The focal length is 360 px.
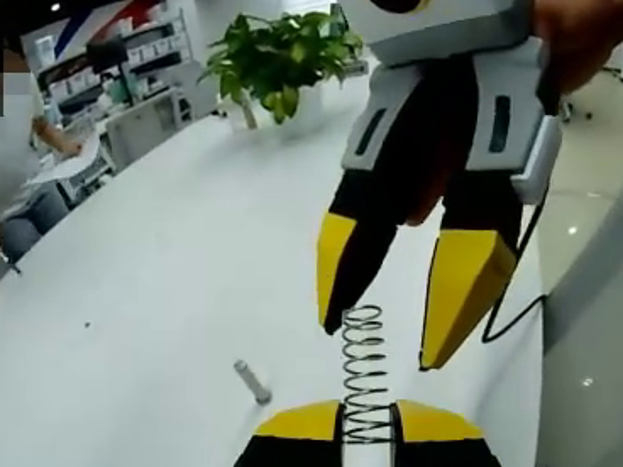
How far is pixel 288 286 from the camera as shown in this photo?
1.394 ft

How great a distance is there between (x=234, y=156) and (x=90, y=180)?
239.6 cm

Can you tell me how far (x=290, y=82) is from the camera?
75.7 cm

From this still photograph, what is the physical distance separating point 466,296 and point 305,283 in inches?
12.84

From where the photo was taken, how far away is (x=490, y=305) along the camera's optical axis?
10.7cm

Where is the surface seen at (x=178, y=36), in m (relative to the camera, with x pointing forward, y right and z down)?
(5.566, -2.589, -3.561)

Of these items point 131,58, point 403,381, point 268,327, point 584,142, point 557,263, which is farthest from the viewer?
point 131,58

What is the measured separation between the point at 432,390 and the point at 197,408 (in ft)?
0.73

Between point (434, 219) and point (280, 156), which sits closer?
point (434, 219)

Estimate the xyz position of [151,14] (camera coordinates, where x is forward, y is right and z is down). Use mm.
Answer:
(5140, -3077, -3883)

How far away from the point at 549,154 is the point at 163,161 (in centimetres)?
109.8

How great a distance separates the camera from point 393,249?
1.409ft

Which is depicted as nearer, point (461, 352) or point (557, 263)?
point (461, 352)

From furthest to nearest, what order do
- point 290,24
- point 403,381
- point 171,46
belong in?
point 171,46 → point 290,24 → point 403,381

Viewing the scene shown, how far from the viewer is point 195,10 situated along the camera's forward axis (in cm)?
584.2

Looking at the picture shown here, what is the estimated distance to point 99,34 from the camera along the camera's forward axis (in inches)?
177.54

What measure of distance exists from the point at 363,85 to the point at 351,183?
1.20 meters

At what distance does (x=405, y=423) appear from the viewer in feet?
0.28

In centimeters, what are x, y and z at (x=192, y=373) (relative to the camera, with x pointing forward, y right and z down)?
(35.1, -13.3, 14.7)

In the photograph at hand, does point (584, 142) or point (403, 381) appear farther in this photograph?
point (584, 142)

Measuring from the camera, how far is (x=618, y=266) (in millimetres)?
213

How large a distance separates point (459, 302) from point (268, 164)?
27.36 inches

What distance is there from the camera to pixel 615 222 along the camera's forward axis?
0.714ft
